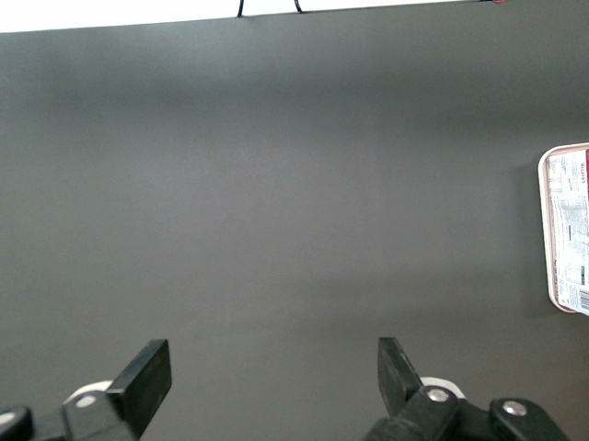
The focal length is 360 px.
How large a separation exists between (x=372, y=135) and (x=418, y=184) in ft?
0.35

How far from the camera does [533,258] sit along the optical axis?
56.7 cm

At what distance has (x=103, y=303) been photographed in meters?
0.58

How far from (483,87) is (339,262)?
0.36m

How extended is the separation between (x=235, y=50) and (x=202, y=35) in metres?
0.06

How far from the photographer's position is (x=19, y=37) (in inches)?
22.04

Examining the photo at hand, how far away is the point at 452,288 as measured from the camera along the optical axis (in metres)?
0.57

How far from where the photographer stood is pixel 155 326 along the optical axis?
1.930 ft

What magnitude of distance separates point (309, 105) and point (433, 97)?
0.19 metres

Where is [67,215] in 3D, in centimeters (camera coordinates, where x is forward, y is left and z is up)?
(57.4, 37.1, 1.6)

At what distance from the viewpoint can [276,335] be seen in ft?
1.92

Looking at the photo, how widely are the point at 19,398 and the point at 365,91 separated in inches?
30.43

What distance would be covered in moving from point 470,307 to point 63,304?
66.6cm

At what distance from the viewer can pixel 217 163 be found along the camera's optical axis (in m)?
0.57

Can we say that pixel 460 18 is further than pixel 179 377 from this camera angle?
No

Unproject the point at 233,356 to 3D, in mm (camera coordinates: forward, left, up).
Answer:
(588, 105, -216)

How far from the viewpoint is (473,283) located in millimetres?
573

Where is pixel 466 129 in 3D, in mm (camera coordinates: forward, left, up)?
(559, -266, 152)

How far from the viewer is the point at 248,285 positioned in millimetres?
578
